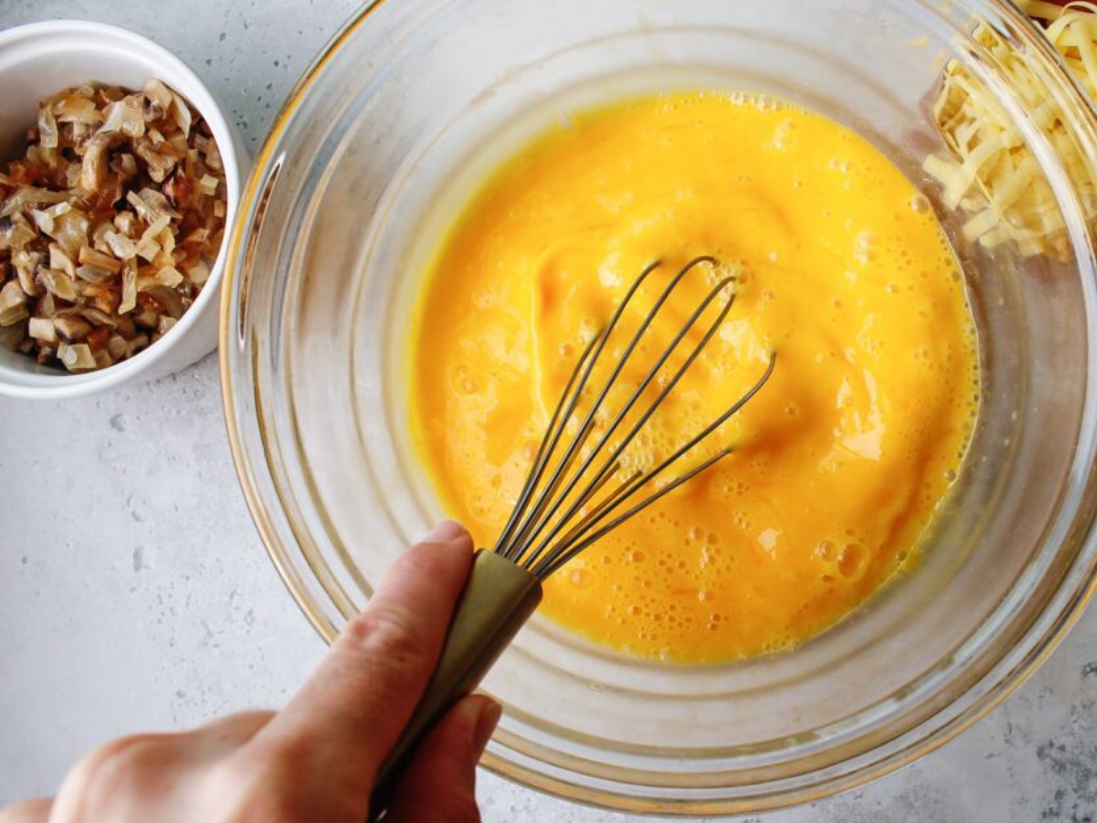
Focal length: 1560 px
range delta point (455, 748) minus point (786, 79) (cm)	-14
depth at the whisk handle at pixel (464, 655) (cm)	35
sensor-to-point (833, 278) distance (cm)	46
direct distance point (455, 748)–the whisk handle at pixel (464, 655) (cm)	2
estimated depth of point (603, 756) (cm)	43
